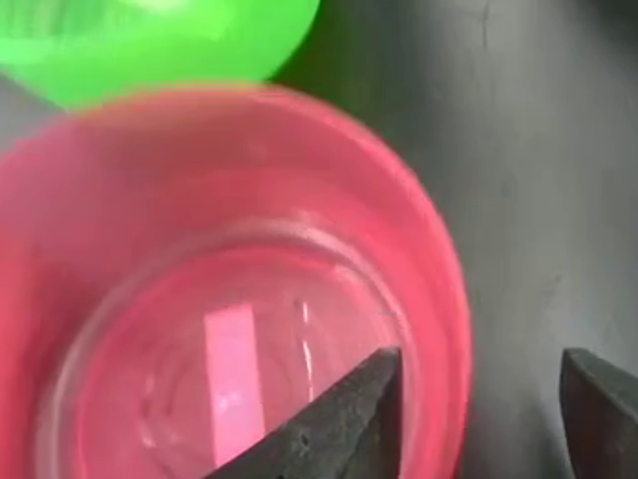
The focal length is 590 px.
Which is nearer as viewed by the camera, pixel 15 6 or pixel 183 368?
pixel 183 368

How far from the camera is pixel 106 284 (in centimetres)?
16.8

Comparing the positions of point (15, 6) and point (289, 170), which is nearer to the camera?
point (289, 170)

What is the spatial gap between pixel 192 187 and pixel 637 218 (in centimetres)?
11.6

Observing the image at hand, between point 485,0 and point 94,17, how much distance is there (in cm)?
13.1

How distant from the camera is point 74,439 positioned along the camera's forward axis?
0.156 m

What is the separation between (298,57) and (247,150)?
0.054 metres

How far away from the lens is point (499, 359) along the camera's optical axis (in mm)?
138

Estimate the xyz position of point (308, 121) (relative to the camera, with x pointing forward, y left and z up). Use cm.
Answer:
(14.6, 0.2, 2.8)

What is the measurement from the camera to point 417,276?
0.140 meters

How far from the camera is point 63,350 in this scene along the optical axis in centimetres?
16.4

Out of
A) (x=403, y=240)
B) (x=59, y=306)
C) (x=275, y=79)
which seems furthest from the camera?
(x=275, y=79)

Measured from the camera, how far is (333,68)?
0.189 m

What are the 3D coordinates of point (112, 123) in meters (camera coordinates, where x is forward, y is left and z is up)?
(0.150, 0.047, 0.027)

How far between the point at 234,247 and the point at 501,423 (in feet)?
0.274

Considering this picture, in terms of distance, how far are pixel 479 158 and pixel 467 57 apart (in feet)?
0.120

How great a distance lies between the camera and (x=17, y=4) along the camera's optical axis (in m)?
0.210

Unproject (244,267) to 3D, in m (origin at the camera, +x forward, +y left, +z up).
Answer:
(0.164, 0.019, -0.008)

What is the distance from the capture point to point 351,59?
0.189 metres

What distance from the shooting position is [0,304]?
0.520 feet

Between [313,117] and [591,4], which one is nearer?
[313,117]

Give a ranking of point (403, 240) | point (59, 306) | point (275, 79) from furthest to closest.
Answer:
point (275, 79), point (59, 306), point (403, 240)
